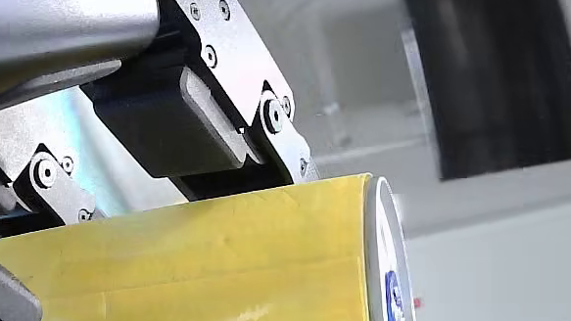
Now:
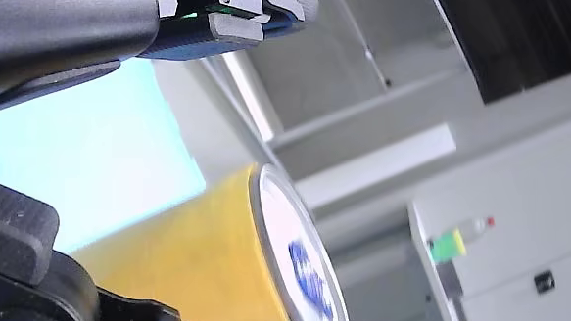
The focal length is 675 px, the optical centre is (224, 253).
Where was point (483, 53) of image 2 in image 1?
[451, 129]
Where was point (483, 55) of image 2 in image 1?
[450, 131]
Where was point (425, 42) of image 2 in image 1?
[393, 108]
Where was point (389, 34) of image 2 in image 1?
[358, 93]
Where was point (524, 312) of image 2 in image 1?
out of view
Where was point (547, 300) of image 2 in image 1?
out of view
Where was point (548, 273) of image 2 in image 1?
out of view
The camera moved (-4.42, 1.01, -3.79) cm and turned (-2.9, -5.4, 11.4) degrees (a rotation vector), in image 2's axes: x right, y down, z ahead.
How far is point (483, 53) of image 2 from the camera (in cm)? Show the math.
Same point in image 1: (451, 129)
Lens distortion: too large to triangulate
Estimated depth ≈ 197.1 cm
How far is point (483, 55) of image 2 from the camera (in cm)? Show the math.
Same point in image 1: (450, 131)
Lens distortion: too large to triangulate
Estimated depth ≈ 197.2 cm
